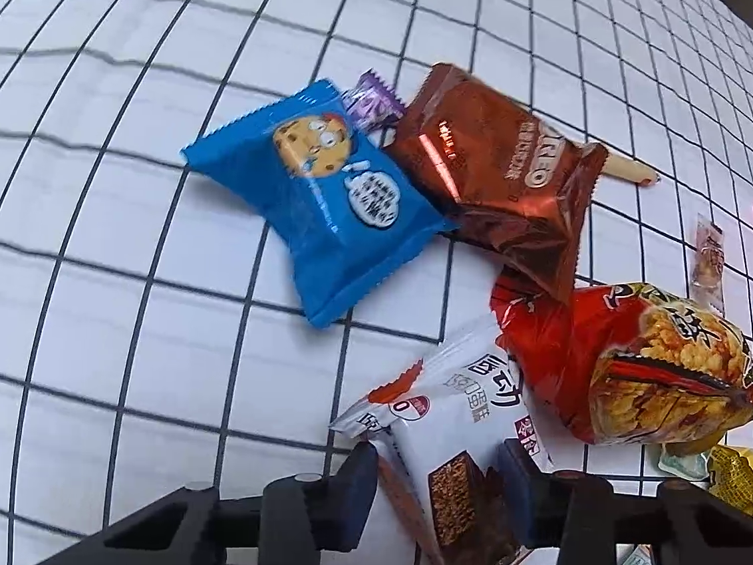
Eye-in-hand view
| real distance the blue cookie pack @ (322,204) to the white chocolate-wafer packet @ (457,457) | 8.6 centimetres |
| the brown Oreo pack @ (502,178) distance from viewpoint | 17.2 centimetres |
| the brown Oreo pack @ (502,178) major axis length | 8.3 centimetres |
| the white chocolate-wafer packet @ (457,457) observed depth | 14.3 centimetres |
